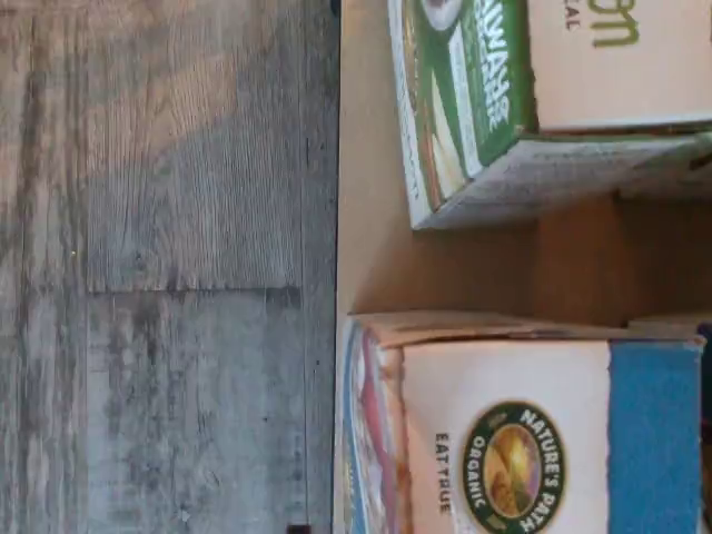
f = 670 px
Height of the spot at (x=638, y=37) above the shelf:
7.9in.
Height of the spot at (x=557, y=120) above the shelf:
8.0in.
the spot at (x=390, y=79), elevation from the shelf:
0.0in.
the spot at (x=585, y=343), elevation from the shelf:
7.8in.
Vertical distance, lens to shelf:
13.2in.
